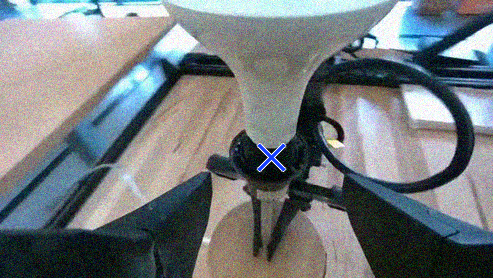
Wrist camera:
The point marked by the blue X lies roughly 7.1 cm from the fingertips.
